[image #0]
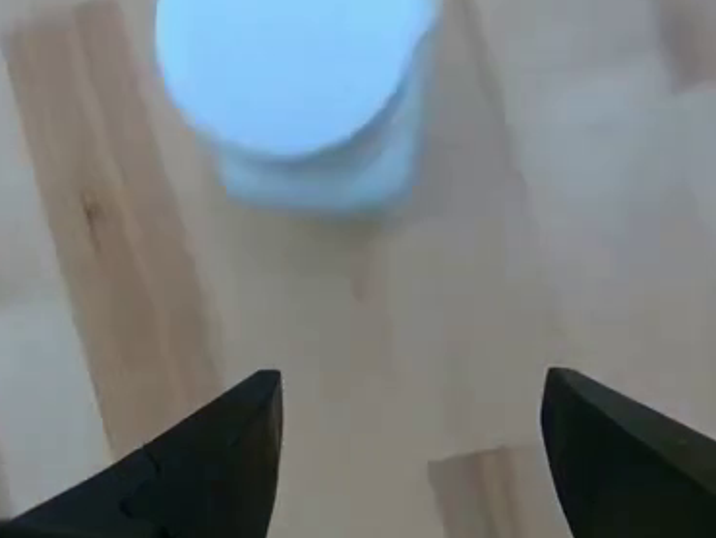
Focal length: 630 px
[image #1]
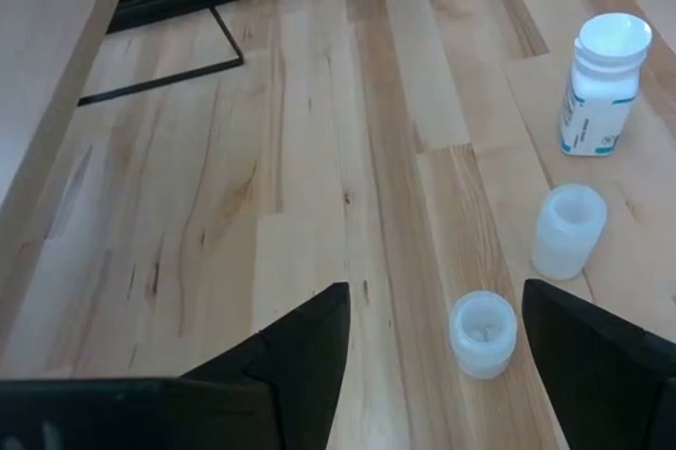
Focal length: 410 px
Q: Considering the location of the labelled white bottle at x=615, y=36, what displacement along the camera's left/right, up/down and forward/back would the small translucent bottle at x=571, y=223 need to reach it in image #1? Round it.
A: right: 0.04 m, up: 0.11 m and forward: 0.03 m
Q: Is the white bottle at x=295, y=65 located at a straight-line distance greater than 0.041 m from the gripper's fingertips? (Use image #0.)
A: yes
